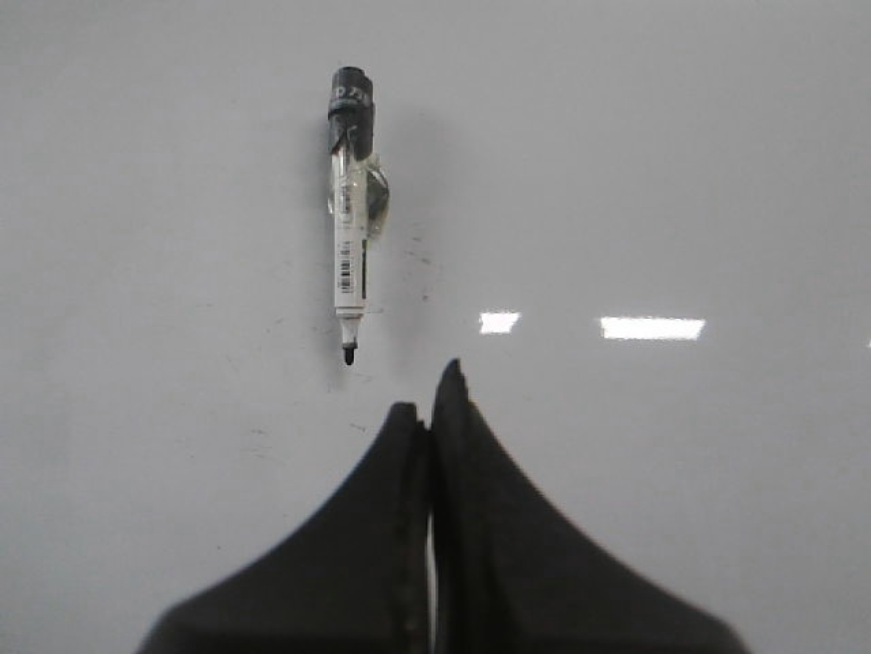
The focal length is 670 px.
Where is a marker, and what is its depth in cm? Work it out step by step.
Pixel: (350, 232)
Edge pixels: (356, 68), (361, 319)
Apparent size = sqrt((361 - 356)**2 + (319 - 68)**2) = 251 px
True size ~ 11.5 cm
Depth = focal length * true size / apparent size = 670 * 11.5 / 251 = 30.7 cm
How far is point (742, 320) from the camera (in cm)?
31.7
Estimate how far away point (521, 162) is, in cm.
33.1
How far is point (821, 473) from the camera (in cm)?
30.6
